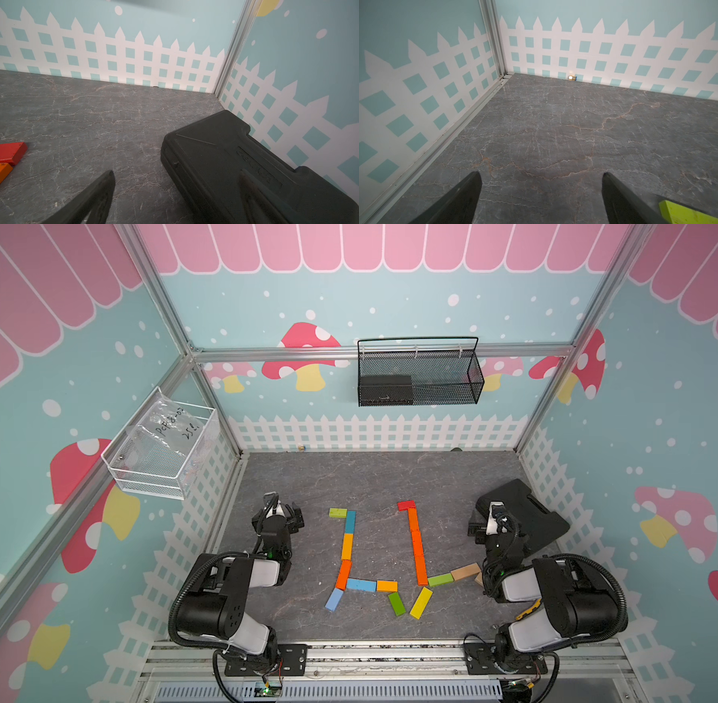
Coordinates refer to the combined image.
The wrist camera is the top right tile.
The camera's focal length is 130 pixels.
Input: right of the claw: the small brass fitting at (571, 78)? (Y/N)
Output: Y.
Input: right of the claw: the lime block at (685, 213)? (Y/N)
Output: Y.
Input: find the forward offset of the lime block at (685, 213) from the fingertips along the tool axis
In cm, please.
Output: 2 cm.
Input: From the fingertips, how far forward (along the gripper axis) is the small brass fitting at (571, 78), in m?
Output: 0.38 m.
